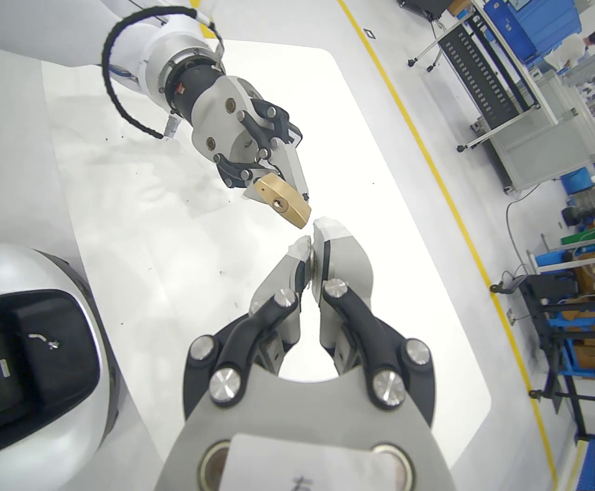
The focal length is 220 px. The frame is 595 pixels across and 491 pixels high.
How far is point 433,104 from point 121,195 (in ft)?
10.116

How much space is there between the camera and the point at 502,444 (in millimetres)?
1383

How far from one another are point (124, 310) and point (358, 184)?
465mm

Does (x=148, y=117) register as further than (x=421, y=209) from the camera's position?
No

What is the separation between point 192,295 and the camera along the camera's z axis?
0.305 metres

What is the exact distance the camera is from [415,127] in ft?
6.817

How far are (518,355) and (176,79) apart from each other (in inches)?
107.18

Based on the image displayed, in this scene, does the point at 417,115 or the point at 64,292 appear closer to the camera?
the point at 64,292

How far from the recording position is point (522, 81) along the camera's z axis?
1773mm

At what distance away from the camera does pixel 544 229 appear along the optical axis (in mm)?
2760

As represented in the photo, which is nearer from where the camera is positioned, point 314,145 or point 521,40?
point 314,145

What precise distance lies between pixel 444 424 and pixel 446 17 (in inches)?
252.92

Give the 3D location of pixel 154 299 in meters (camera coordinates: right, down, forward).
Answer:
(-0.193, 0.081, 0.287)

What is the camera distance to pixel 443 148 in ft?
7.149

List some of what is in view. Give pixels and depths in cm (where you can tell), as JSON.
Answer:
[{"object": "thin metal key", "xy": [311, 262]}, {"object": "brass padlock", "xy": [283, 205], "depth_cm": 16.0}]

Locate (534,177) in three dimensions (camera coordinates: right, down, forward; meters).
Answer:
(2.602, -0.689, 2.287)

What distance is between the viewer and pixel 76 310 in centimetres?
53.4

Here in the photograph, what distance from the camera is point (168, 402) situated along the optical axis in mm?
267
